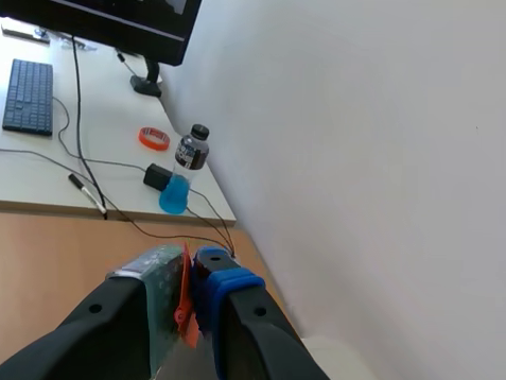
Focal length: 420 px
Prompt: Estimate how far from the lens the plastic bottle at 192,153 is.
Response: Approx. 90.3 cm.

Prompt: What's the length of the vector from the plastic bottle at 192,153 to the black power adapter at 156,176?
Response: Approx. 16.4 cm.

